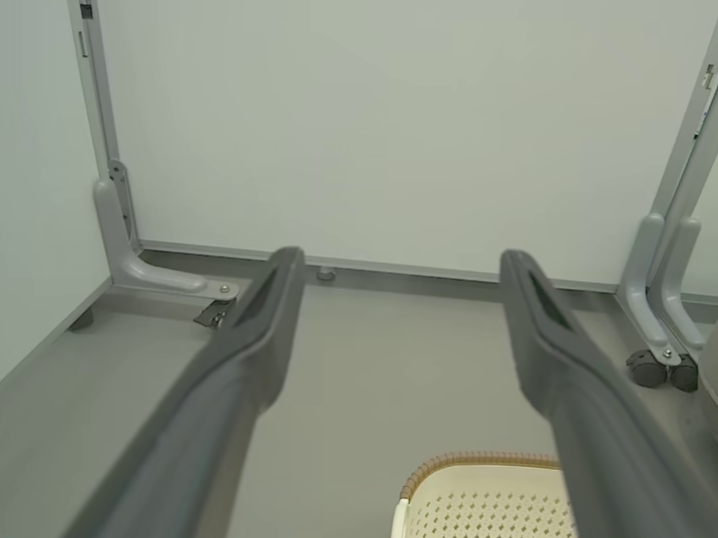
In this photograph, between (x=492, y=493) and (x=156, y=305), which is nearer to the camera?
(x=492, y=493)

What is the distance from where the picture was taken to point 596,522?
0.06m

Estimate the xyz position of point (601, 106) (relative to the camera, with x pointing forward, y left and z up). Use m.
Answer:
(0.758, -0.393, 0.263)

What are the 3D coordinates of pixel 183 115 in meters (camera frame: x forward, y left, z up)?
(0.818, 0.292, 0.256)

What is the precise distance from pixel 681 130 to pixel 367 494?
2.445 ft

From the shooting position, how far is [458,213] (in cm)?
87.7

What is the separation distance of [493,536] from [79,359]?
0.67m

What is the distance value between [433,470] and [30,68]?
659 mm

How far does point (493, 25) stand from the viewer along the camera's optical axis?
70.8cm

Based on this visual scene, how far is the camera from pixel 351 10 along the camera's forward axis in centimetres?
71.2

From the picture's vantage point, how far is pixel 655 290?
0.90 metres

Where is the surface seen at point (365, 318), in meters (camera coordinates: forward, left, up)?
(0.927, -0.014, -0.091)

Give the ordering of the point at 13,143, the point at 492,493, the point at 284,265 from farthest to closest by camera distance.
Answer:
the point at 13,143, the point at 492,493, the point at 284,265

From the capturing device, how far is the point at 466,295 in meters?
1.00

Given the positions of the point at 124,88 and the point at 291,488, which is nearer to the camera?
the point at 291,488

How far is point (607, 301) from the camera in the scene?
39.75 inches

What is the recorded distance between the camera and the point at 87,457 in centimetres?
66.6

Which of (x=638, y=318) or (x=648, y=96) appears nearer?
(x=648, y=96)

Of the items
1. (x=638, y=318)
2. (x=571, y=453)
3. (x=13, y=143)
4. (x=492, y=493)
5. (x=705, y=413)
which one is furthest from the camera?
(x=638, y=318)

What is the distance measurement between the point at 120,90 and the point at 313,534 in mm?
723

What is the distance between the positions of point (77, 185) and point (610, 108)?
2.720 feet

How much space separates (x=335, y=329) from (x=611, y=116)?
1.940 feet

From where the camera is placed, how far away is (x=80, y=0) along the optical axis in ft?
2.33
